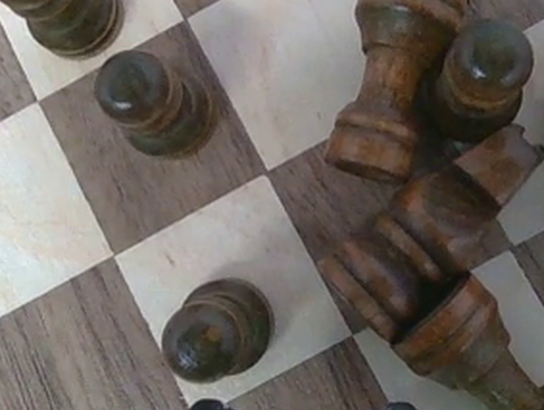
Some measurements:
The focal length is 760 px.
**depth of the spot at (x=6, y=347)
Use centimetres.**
about 13.1 cm

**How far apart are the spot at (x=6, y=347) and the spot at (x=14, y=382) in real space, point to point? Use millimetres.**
about 6 mm

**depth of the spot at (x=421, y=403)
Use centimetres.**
about 12.3 cm

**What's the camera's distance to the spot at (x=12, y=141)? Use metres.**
about 0.133 m

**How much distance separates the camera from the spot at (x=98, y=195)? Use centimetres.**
about 13.1 cm

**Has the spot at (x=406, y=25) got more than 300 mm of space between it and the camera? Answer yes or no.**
no

